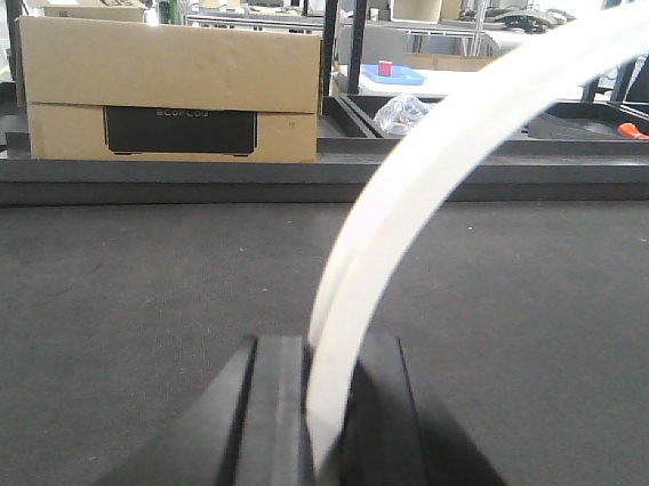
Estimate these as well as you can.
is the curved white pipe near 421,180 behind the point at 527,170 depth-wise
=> nope
